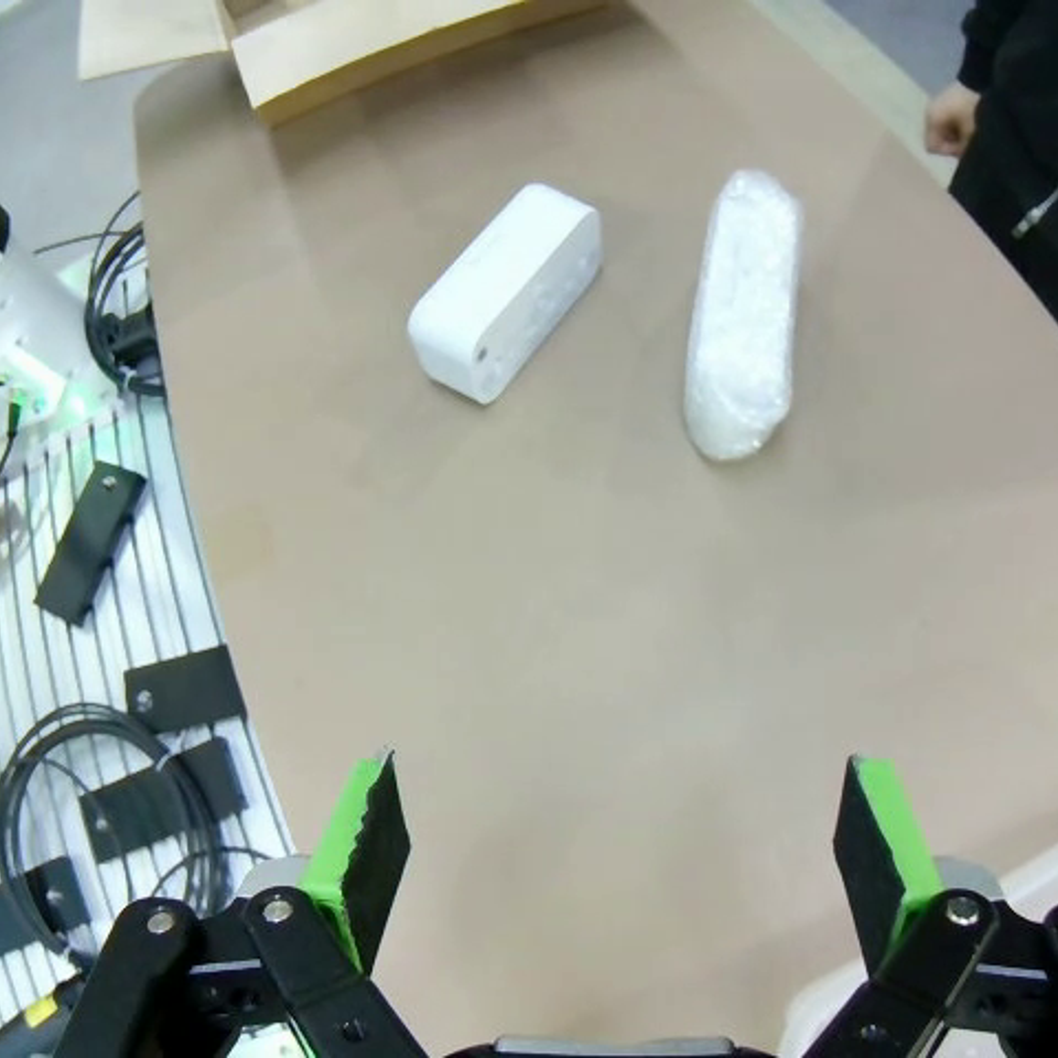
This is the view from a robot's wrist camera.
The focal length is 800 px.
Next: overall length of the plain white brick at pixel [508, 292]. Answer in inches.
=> It's 5.6 inches long.
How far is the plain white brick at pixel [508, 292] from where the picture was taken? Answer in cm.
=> Approximately 43.7 centimetres.
